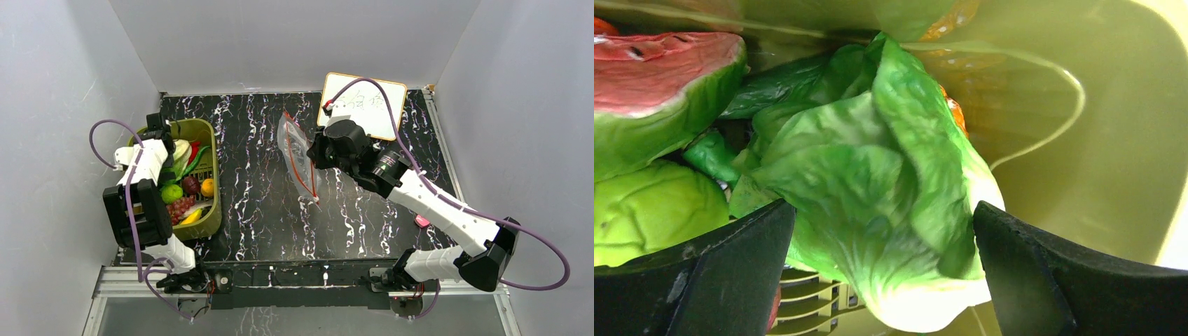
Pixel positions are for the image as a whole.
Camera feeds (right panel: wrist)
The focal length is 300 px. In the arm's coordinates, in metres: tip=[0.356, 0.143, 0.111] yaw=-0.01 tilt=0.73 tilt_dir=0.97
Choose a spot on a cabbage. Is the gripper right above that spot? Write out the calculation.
Cabbage: pixel (874, 161)
Where the gripper would land: (881, 208)
Offset right in the image ≈ -0.012 m
Offset up in the image ≈ 0.031 m
Image right, in the arm's axes = (cos(yaw), sin(yaw)) = (cos(-0.01), sin(-0.01)) = (1.000, -0.010)
Image up, in the arm's axes = (-sin(yaw), cos(yaw)) = (0.010, 1.000)
Move = offset right × image right + offset up × image up = -0.012 × (1.000, -0.010) + 0.031 × (0.010, 1.000) = (-0.012, 0.031) m
Target = tip + move = (0.356, 0.143) + (-0.012, 0.031) = (0.344, 0.174) m
Distance to move = √((-0.012)² + 0.031²) = 0.033 m
Lined up (within 0.02 m)? 0.033 ≥ 0.02, so no
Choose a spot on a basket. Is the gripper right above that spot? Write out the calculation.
Basket: pixel (1098, 140)
Where the gripper would land: (881, 208)
Offset right in the image ≈ 0.097 m
Offset up in the image ≈ 0.033 m
Image right, in the arm's axes = (cos(yaw), sin(yaw)) = (cos(-0.01), sin(-0.01)) = (1.000, -0.010)
Image up, in the arm's axes = (-sin(yaw), cos(yaw)) = (0.010, 1.000)
Move = offset right × image right + offset up × image up = 0.097 × (1.000, -0.010) + 0.033 × (0.010, 1.000) = (0.097, 0.032) m
Target = tip + move = (0.356, 0.143) + (0.097, 0.032) = (0.453, 0.175) m
Distance to move = √(0.097² + 0.032²) = 0.102 m
Lined up (within 0.02 m)? 0.102 ≥ 0.02, so no
